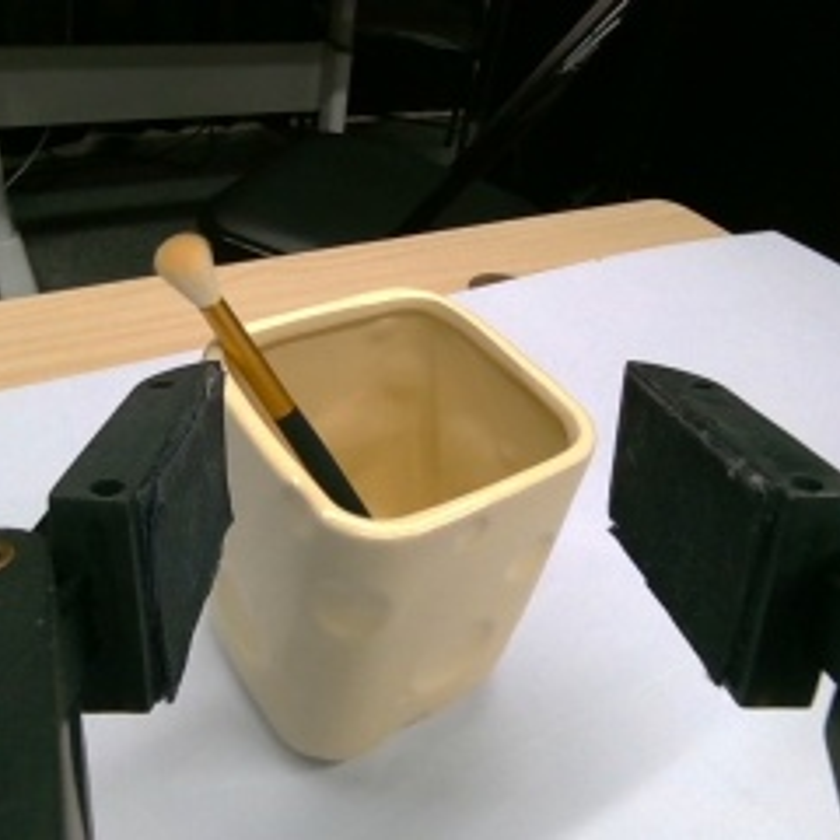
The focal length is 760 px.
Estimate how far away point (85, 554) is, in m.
0.074
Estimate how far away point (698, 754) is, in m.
0.244
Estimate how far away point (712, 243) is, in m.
0.534
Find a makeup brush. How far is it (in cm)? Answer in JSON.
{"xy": [180, 260], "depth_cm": 18.1}
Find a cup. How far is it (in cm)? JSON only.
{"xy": [365, 607], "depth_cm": 16.9}
